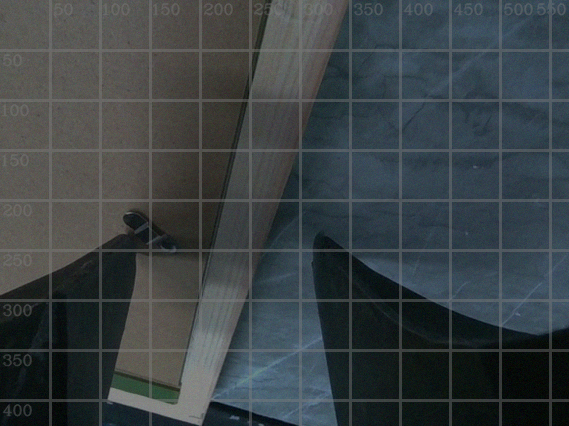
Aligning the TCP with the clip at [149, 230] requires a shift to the left.
